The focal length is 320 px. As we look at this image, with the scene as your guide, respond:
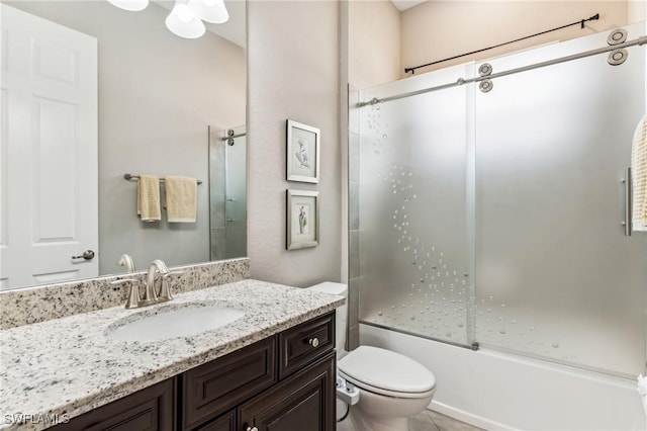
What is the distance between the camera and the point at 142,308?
1.00 m

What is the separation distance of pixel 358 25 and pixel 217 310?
2103mm

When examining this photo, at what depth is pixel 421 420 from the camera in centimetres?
183

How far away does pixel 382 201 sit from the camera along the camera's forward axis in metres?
2.14

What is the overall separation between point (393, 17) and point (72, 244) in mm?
2886

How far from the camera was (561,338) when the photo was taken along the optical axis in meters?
1.63

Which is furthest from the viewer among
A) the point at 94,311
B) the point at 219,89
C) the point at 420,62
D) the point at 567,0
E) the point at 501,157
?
the point at 420,62

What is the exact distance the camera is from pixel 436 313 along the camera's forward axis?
195cm

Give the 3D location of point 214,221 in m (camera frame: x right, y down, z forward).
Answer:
(-0.48, 0.02, 1.38)

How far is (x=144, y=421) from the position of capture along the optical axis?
23.9 inches

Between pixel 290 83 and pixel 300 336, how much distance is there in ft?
4.33

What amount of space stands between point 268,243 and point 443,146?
3.98 feet

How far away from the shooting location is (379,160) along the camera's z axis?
7.08ft

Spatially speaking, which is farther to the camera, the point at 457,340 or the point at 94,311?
the point at 457,340

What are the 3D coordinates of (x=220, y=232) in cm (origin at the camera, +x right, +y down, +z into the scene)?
(-45, 7, 139)

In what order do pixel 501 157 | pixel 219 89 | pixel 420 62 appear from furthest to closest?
pixel 420 62, pixel 501 157, pixel 219 89

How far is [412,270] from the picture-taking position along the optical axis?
2.03 metres

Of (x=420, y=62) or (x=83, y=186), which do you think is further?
(x=420, y=62)

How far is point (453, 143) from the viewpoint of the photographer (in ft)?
6.28

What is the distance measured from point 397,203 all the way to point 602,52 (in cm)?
126

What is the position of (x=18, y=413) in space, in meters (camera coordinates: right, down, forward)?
(-0.45, 0.29, 0.46)

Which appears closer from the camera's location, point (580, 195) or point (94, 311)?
point (94, 311)

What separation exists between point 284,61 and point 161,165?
889 mm
